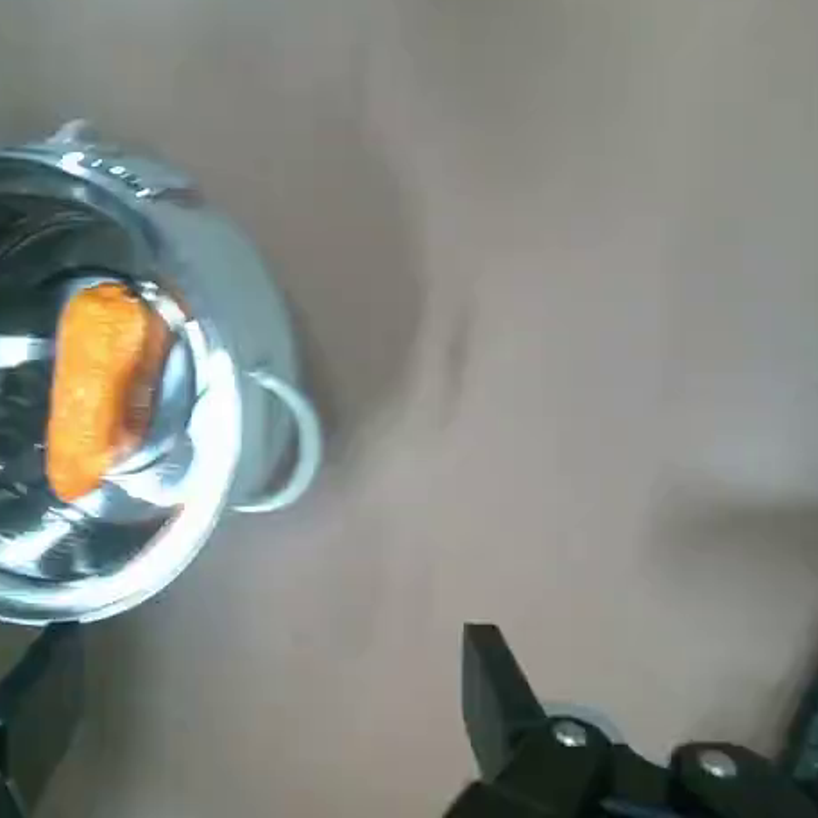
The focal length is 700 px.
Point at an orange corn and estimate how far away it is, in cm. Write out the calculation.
Location: (111, 335)
Opposite edges: (93, 487), (116, 284)
Apparent span = √((116 - 93)² + (487 - 284)²) = 204 px
Physical span ≈ 12.2 cm
Depth = focal length · physical span / apparent span = 700 · 12.2 / 204 = 41.9 cm
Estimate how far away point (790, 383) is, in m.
0.398
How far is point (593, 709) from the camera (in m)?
0.453
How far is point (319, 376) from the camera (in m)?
0.453
